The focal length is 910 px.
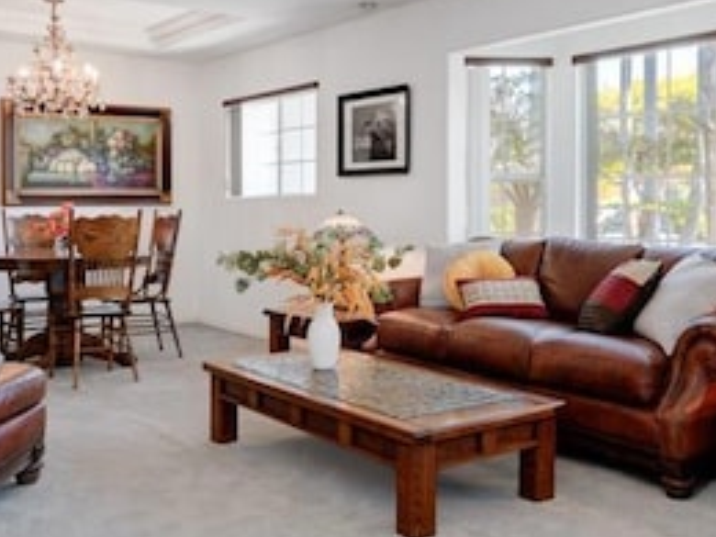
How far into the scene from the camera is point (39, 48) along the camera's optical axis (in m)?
6.71

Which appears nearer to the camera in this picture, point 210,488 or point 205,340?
point 210,488

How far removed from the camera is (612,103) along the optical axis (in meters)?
5.46

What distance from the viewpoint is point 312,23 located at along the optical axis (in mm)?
6594

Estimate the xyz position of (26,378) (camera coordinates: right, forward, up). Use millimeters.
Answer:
(-1240, 3478, -408)

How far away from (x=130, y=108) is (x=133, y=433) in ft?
14.0

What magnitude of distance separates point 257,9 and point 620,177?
105 inches

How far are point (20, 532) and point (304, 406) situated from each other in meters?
1.07

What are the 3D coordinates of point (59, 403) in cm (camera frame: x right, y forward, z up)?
(-163, 507, -73)

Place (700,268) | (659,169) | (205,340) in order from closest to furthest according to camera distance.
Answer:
(700,268), (659,169), (205,340)

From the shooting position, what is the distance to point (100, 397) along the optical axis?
17.1ft

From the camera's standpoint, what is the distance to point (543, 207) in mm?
5708

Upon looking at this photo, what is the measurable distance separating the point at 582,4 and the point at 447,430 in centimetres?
276

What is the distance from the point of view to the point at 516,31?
17.0ft

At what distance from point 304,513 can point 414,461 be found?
526mm

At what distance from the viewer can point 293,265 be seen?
3858mm

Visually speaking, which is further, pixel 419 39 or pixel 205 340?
pixel 205 340

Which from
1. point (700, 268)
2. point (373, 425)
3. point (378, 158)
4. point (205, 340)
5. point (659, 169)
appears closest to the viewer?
point (373, 425)

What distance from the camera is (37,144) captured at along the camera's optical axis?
7465 mm

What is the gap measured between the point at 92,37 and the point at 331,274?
15.0ft

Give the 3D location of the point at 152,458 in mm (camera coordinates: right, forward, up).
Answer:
(-878, 3988, -811)

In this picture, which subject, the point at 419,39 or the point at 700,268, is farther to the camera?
the point at 419,39

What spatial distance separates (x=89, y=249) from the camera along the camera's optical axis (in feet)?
18.8
